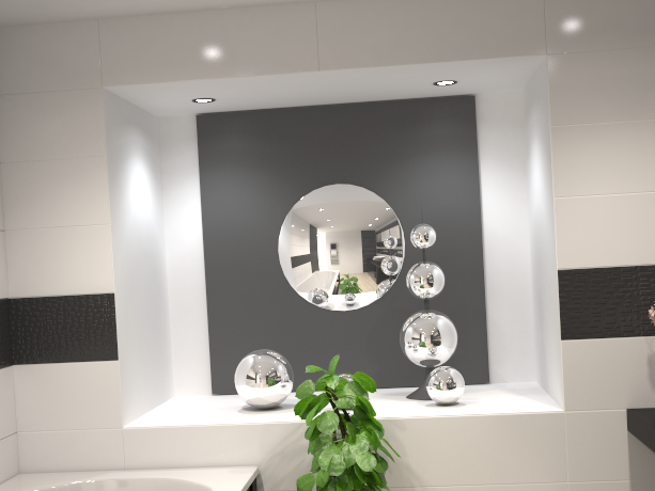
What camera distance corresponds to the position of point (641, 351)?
3682mm

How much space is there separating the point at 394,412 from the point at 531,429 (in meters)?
0.55

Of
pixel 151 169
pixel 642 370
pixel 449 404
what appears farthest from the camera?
pixel 151 169

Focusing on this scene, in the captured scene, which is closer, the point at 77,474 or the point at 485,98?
the point at 77,474

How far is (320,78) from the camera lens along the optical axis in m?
3.96

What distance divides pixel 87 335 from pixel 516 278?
2030 millimetres

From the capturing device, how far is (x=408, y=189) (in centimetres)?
458

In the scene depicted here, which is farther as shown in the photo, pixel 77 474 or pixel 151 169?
pixel 151 169

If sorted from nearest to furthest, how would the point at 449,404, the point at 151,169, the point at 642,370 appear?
the point at 642,370 < the point at 449,404 < the point at 151,169

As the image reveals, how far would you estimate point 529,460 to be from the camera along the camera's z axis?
146 inches

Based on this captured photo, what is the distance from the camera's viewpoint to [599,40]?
3707mm

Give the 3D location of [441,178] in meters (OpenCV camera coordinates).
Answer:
(0.55, -0.32, 4.57)

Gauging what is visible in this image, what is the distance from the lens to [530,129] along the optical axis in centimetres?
431

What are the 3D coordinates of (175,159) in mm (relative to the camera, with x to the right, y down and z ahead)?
(-754, -426, 4718)

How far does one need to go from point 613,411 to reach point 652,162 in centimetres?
98

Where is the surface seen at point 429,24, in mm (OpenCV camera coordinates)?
(400, -872, 3767)

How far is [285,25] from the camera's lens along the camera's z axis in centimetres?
382

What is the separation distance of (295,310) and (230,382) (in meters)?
0.49

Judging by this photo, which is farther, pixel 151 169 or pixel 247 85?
pixel 151 169

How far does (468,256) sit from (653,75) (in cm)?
126

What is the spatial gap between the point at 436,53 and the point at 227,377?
6.26ft

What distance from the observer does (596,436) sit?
12.1 feet

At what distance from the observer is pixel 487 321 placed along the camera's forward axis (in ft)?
15.0
